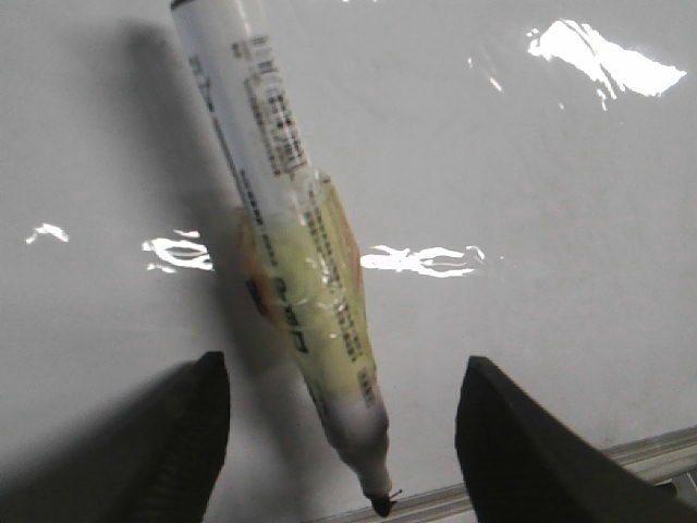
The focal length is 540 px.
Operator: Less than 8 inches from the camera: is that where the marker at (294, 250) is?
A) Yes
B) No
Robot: A
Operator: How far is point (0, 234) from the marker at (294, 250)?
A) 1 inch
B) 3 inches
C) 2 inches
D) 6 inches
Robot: C
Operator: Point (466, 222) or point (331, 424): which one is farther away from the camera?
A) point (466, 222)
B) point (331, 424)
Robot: A
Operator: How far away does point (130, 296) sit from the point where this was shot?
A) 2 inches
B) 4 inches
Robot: B
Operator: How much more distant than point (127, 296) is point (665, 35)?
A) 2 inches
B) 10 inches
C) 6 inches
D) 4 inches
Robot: D
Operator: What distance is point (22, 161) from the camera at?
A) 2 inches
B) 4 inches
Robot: B
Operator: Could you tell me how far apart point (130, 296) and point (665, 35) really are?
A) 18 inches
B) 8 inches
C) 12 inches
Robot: B
